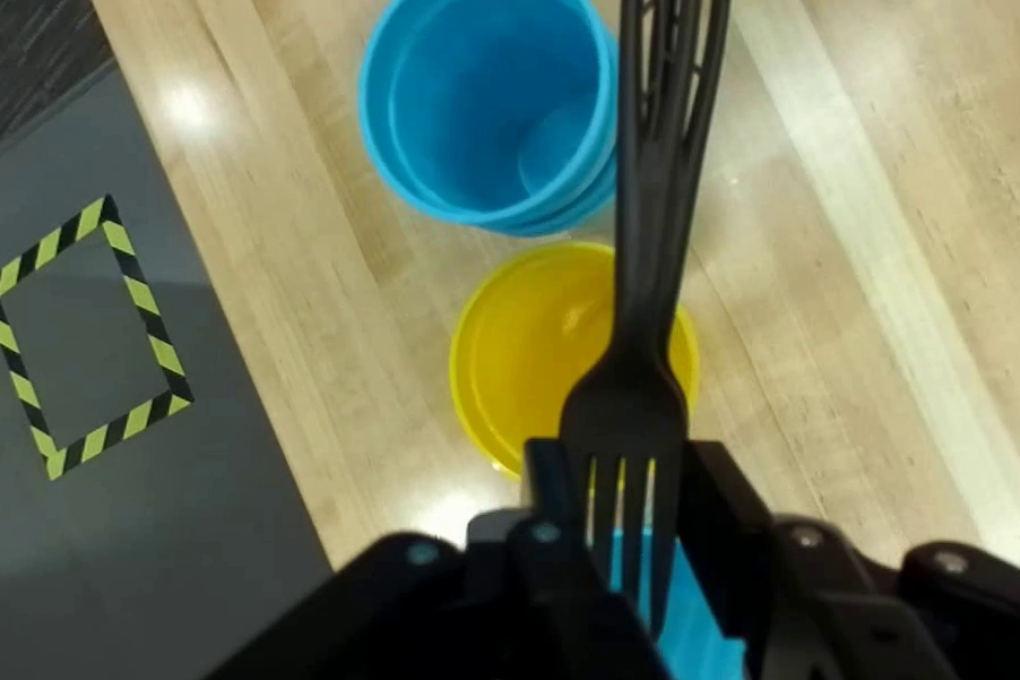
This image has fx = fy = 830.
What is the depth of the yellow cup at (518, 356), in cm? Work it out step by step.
True size ≈ 8.0 cm
Endpoints: (472, 441), (582, 242)
Size in the image = √((582 − 472)² + (441 − 242)²) = 227 px
Depth = focal length × true size / size in the image = 830 × 8.0 / 227 = 29.3 cm
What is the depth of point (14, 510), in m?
1.97
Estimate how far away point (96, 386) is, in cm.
184.6
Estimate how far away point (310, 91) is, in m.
0.45
